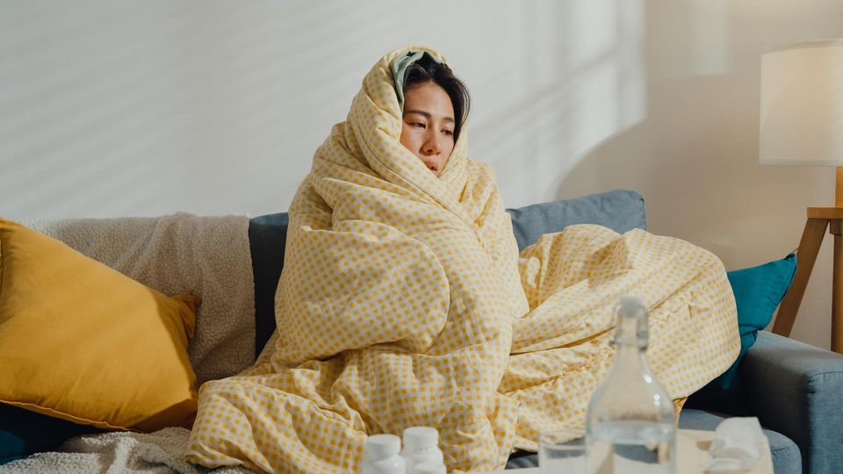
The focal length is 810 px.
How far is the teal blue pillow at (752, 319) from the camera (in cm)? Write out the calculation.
Endpoints: (766, 262), (702, 410)
Actual size ≈ 37.3 cm
Size in the image = √((766 − 702)² + (410 − 262)²) = 161 px
Distance from the camera = focal length × actual size ÷ size in the image = 810 × 37.3 ÷ 161 = 187.7 cm
